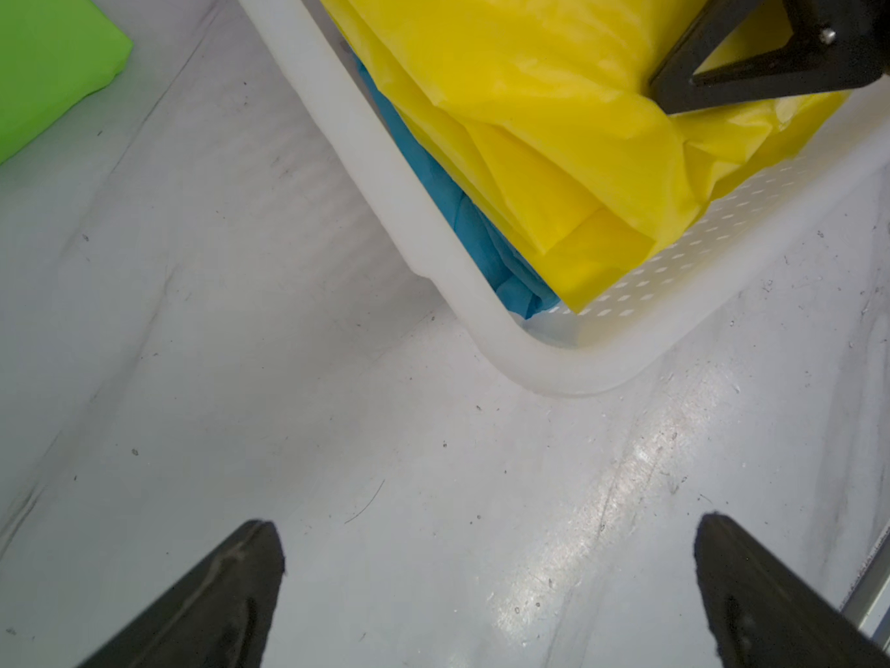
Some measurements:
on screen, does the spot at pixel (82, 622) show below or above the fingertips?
below
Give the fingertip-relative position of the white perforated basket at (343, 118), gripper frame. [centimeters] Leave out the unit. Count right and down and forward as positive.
-4.0, -7.0, +8.3
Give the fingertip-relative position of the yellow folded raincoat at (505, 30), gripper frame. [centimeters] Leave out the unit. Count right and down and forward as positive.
+1.2, -9.3, +10.6
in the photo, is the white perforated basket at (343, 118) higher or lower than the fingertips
higher
